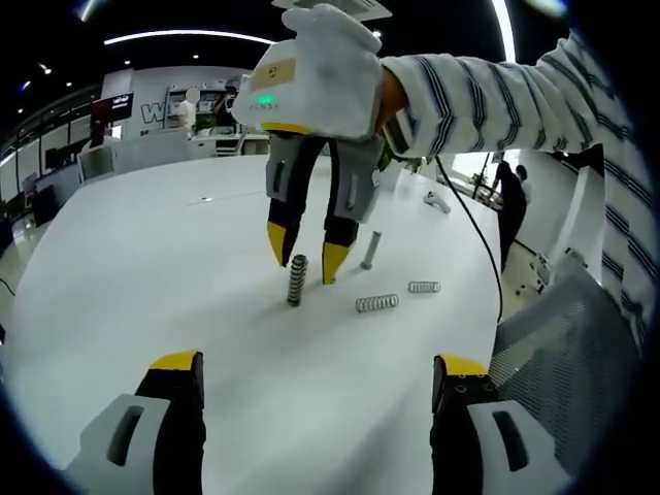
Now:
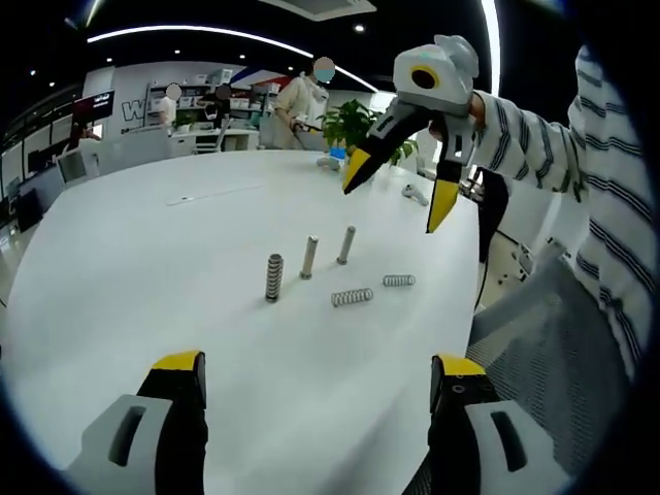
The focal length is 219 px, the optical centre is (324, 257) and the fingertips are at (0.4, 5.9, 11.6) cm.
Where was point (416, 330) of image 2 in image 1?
[437, 337]
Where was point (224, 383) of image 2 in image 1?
[231, 384]
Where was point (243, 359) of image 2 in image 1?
[258, 363]
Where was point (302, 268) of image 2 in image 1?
[322, 273]
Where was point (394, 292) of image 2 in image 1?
[419, 298]
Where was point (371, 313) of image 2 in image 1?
[395, 320]
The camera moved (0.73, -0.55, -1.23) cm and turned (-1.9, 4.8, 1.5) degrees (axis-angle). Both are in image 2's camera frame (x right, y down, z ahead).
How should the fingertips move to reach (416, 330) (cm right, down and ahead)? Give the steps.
Match in image 1: (437, 337)
Lens distortion: too large to triangulate
Depth by eye ≈ 24.1 cm
Right of the camera ≈ 11.3 cm
Down from the camera ≈ 9.0 cm
Offset = (right, down, depth) - fingertips = (11.3, 9.0, 24.1) - (0.4, 5.9, 11.6) = (10.9, 3.1, 12.5) cm
Is that point where the fingertips would close? no
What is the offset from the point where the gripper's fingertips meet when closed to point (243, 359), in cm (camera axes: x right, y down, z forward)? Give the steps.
Match in image 1: (258, 363)
Lens distortion: too large to triangulate
Depth by eye ≈ 17.1 cm
Right of the camera ≈ -7.2 cm
Down from the camera ≈ 9.1 cm
Offset = (right, down, depth) - fingertips = (-7.2, 9.1, 17.1) - (0.4, 5.9, 11.6) = (-7.6, 3.2, 5.5) cm
Is that point where the fingertips would close? no
